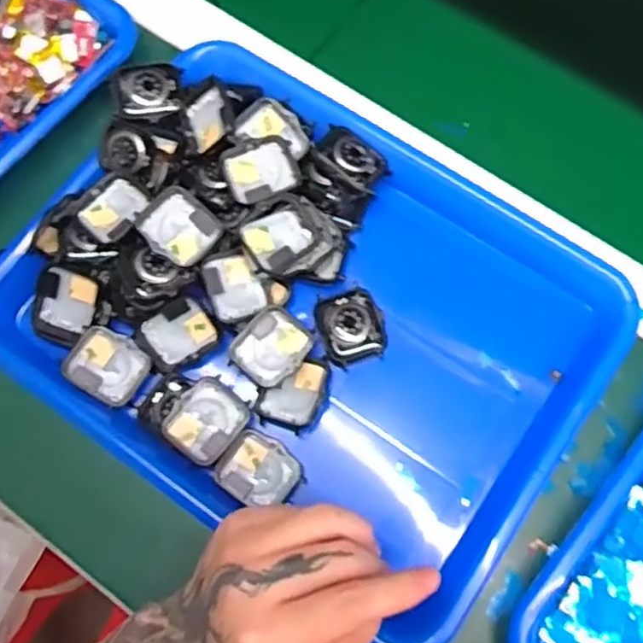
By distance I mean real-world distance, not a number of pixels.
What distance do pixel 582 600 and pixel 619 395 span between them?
120 mm

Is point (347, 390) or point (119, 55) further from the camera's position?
point (119, 55)

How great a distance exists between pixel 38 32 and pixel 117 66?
2.66 inches

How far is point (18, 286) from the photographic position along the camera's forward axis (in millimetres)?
412

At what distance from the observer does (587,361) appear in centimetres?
38.1

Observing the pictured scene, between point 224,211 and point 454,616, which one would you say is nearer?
point 454,616

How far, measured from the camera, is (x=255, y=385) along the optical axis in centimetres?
39.1

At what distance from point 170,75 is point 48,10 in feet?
0.364

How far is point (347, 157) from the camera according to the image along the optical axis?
0.406m

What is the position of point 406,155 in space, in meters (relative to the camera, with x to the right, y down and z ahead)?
(0.053, -0.103, 0.418)

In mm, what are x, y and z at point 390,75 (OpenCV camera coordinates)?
(58, -205, 562)

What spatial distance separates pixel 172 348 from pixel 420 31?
334 millimetres

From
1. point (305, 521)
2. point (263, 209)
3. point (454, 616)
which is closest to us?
point (305, 521)

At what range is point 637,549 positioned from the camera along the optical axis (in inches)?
14.11

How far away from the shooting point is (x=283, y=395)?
39.9 centimetres

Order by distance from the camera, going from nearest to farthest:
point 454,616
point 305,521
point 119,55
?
1. point 305,521
2. point 454,616
3. point 119,55

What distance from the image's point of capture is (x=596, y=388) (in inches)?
14.58

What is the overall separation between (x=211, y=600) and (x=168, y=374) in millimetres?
144

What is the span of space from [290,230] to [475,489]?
0.185 meters

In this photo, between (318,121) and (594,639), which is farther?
(318,121)

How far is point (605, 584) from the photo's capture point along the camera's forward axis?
0.354 meters

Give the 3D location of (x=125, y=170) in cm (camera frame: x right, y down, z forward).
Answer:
(-11.8, -9.1, 41.3)

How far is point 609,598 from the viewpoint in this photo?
13.87 inches
